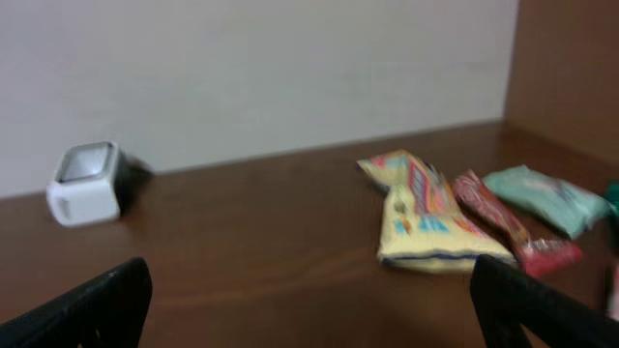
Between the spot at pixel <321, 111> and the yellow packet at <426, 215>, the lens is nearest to the yellow packet at <426, 215>.
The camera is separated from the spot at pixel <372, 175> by 16.6 inches.
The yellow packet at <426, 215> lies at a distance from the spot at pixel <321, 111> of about 13.5 inches.
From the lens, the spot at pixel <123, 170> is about 20.6 inches away.
